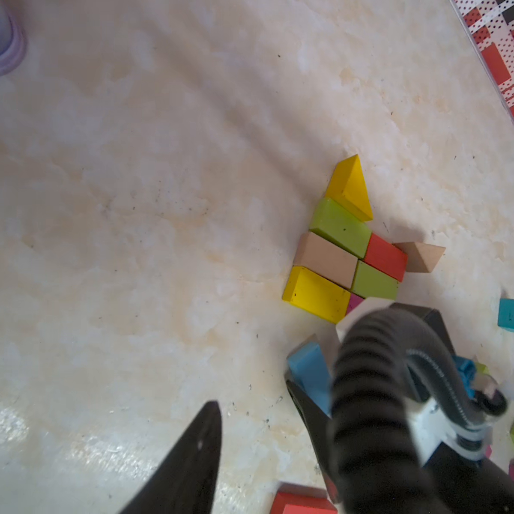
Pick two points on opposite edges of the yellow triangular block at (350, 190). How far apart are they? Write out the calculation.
Real size: about 3.5 cm
Edge pixels: (326, 196), (366, 187)
Apparent size = sqrt((366 - 326)^2 + (196 - 187)^2) = 41 px
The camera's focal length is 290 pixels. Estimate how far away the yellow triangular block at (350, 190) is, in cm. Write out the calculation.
Distance = focal length * real size / apparent size = 290 * 3.5 / 41 = 24.8 cm
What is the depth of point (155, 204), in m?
0.20
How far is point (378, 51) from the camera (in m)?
0.32
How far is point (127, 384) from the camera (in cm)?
18.8
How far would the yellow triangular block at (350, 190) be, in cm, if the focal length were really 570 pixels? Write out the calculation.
Distance = focal length * real size / apparent size = 570 * 3.5 / 41 = 48.7 cm
